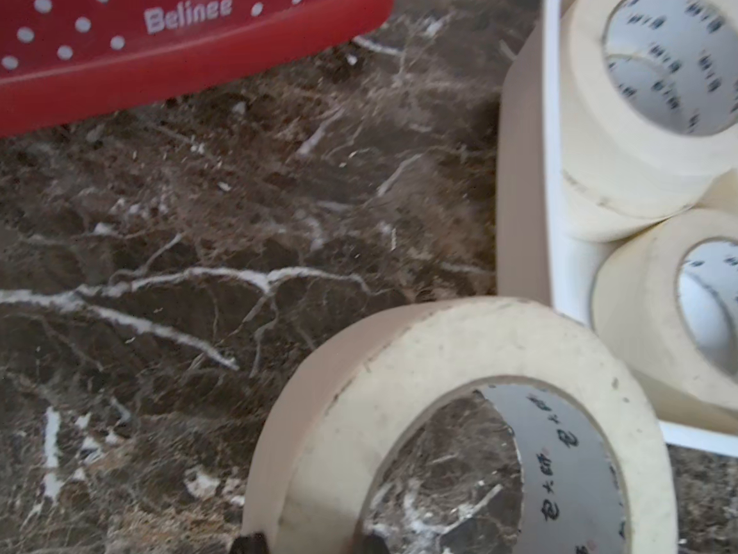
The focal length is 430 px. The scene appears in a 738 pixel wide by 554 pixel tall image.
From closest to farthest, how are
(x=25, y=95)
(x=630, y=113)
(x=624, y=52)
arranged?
(x=25, y=95), (x=630, y=113), (x=624, y=52)

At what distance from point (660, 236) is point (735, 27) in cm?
10.9

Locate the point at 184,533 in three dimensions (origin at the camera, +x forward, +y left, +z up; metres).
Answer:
(0.186, 0.087, -0.114)

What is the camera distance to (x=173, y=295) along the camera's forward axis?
0.712 ft

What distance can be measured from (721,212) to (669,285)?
68mm

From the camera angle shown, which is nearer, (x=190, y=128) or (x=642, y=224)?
(x=190, y=128)

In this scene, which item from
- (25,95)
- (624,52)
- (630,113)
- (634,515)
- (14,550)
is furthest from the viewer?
(624,52)

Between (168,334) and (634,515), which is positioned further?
(168,334)

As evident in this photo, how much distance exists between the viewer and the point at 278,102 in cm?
27.0

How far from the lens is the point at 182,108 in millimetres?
250

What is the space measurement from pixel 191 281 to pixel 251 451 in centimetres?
8.9

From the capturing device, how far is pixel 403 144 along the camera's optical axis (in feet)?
0.944

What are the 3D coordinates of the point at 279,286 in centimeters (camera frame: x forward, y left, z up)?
(23.6, 5.1, -0.5)

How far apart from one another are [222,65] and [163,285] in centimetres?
11.8

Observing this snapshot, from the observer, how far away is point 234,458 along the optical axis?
202 millimetres

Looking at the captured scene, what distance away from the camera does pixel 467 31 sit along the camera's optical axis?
0.332 metres

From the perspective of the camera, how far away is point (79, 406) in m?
0.188

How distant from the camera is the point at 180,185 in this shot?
23.6 cm

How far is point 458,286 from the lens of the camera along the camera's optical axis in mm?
269

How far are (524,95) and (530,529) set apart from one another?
0.213 meters

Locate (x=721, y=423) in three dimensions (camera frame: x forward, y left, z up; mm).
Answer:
(245, -178, -72)

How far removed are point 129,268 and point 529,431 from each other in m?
0.198

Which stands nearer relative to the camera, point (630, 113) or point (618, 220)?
point (630, 113)
